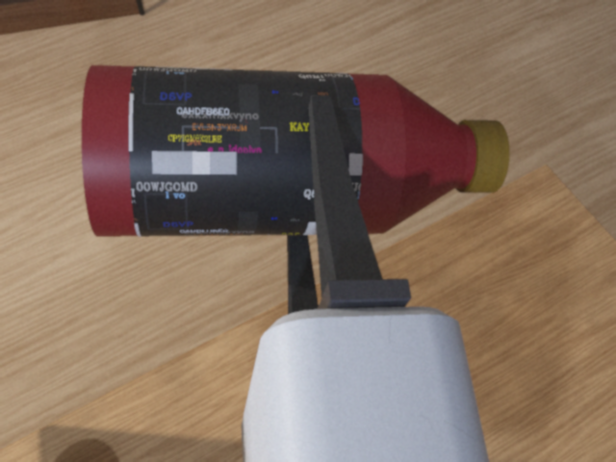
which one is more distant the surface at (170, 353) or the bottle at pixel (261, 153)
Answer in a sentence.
Comparing the bottle at pixel (261, 153) and the surface at (170, 353), the more distant object is the surface at (170, 353).
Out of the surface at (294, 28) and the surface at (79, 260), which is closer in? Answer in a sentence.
Weighing the surface at (294, 28) against the surface at (79, 260) for camera distance, the nearer is the surface at (79, 260).
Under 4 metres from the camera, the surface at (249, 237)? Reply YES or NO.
YES
